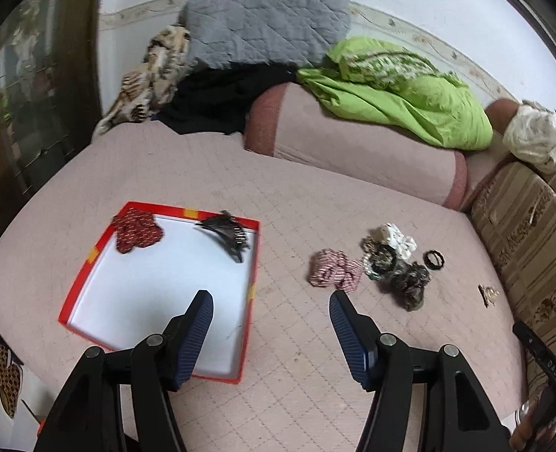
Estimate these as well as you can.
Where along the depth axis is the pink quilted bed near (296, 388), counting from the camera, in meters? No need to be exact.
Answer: Approximately 0.23 m.
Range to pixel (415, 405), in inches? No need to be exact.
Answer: Approximately 8 in.
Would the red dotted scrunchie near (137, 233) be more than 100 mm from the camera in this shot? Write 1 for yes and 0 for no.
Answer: 1
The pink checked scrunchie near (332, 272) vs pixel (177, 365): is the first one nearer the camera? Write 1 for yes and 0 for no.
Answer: 0
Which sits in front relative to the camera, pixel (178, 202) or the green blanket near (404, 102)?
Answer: Pixel (178, 202).
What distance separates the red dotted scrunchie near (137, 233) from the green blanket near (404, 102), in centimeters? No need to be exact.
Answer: Approximately 76 cm.
